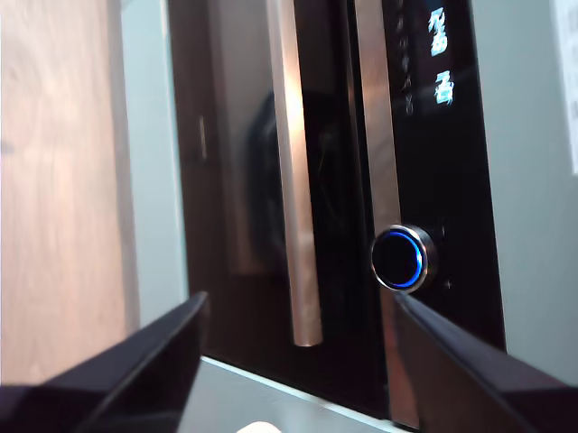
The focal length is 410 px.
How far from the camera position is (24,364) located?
2.171 ft

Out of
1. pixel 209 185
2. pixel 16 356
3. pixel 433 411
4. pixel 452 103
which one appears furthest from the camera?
pixel 16 356

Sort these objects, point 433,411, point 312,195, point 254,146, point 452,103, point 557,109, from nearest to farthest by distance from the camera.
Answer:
point 433,411 → point 557,109 → point 452,103 → point 312,195 → point 254,146

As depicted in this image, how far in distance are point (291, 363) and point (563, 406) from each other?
39.2cm

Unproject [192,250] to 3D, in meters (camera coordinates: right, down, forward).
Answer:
(-0.145, 0.049, 0.588)

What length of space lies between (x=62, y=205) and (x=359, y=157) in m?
0.58

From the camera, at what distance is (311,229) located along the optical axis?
352 mm

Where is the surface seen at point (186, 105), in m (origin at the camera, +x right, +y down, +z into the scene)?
(-0.147, -0.151, 0.559)

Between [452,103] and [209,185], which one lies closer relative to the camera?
[452,103]

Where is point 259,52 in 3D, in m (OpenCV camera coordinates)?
(-0.035, -0.167, 0.419)

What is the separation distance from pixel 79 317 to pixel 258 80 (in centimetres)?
54.7

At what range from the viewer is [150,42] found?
24.93 inches

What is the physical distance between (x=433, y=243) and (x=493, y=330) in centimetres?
7.0

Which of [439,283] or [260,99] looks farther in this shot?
[260,99]

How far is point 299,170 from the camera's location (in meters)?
0.35

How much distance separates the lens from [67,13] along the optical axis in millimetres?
743

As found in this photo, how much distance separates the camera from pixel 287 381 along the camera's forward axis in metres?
0.43

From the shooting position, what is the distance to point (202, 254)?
56.4cm

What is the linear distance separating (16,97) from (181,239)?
0.38m

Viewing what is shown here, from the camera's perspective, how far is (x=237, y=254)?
49.5 centimetres

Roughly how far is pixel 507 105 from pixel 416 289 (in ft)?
0.45

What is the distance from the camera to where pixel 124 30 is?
2.344 ft

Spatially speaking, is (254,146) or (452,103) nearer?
(452,103)
